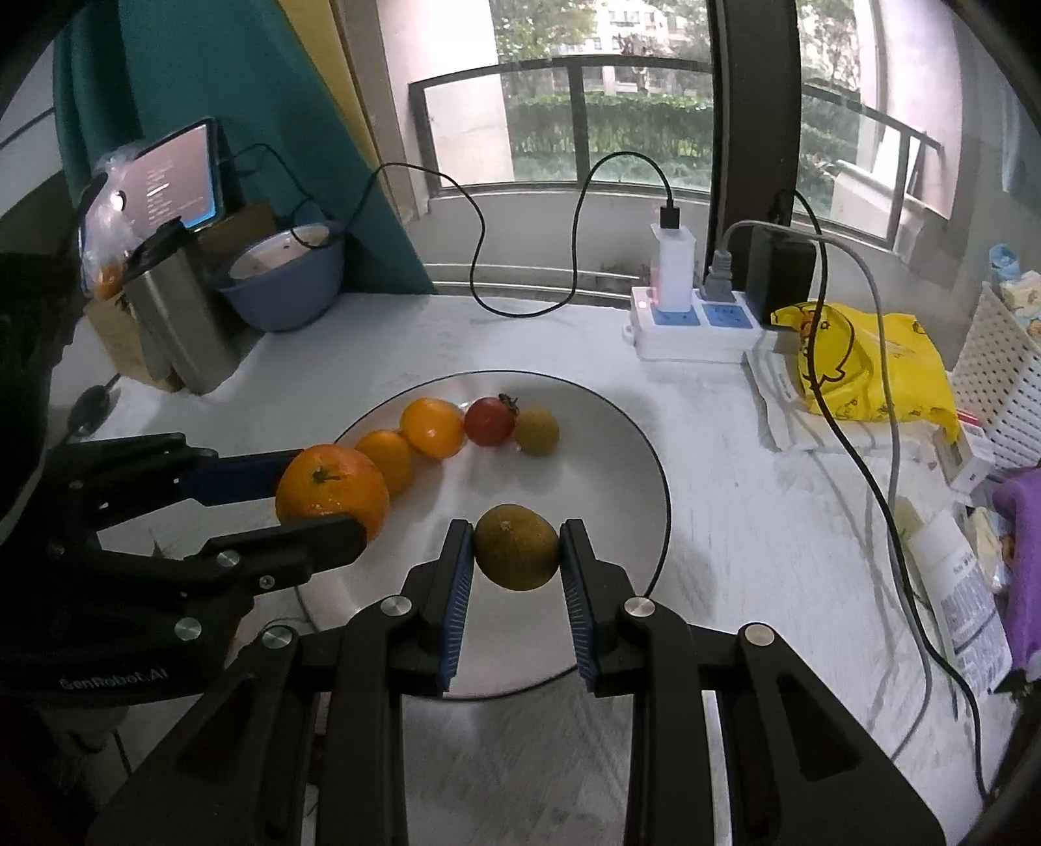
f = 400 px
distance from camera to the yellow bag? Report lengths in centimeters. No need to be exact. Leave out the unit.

16

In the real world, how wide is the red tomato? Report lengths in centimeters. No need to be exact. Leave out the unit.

3

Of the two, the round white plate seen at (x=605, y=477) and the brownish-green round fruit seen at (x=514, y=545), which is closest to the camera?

brownish-green round fruit

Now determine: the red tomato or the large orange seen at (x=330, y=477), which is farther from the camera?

red tomato

